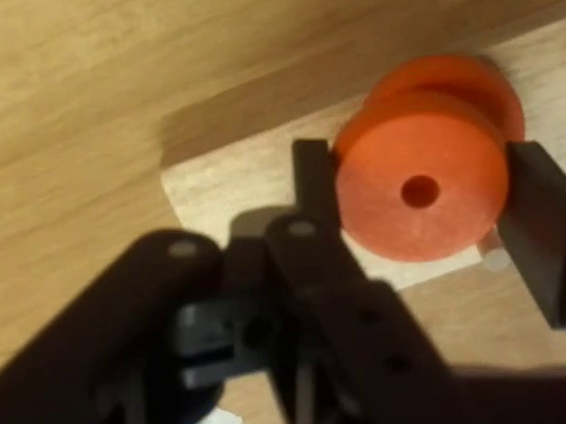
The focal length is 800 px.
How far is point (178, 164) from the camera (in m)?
0.191
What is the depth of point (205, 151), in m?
0.191
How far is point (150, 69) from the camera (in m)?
0.192
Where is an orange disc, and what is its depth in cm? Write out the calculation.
Position in the image: (421, 144)
Endpoints: (422, 90), (422, 260)
Size in the image = 260 - 90 = 170 px
Physical size ~ 3.5 cm
Depth = focal length * physical size / size in the image = 800 * 3.5 / 170 = 16.5 cm
